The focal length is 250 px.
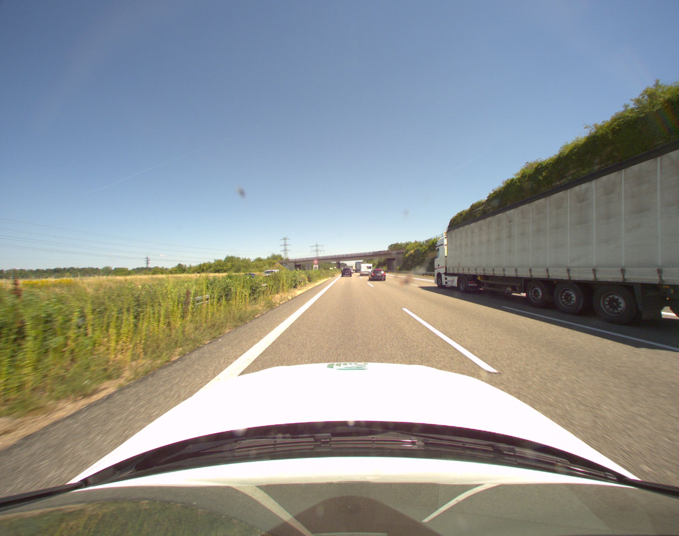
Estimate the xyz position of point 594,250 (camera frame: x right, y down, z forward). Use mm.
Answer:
(6808, -435, 6909)

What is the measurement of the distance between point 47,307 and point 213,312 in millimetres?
3444

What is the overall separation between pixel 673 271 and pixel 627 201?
1.88 metres

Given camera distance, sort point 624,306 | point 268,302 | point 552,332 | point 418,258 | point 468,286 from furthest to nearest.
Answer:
point 418,258, point 468,286, point 268,302, point 624,306, point 552,332

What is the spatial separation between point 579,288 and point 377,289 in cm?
1158

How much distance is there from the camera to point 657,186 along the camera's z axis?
18.1 feet

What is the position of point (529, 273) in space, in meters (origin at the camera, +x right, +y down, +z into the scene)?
(6.82, 0.24, 9.38)

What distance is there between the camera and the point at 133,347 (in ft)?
14.3

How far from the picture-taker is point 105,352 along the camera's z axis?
377 centimetres

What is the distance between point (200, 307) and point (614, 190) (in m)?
11.1

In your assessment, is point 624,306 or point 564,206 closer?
point 624,306

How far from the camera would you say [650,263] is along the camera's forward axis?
5633 millimetres

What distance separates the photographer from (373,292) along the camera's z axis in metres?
16.2

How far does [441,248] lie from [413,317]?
467 inches

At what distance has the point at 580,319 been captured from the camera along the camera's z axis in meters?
6.97

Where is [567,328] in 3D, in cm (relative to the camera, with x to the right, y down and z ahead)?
(535, 146, 608)

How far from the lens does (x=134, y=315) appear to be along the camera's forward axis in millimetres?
5085

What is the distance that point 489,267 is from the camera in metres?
12.0

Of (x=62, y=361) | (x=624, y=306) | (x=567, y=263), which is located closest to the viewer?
(x=62, y=361)

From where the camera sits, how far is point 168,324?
5.39m

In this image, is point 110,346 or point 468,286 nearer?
point 110,346

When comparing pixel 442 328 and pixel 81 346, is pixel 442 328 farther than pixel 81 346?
Yes

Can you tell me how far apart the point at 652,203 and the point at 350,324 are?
7.37 m
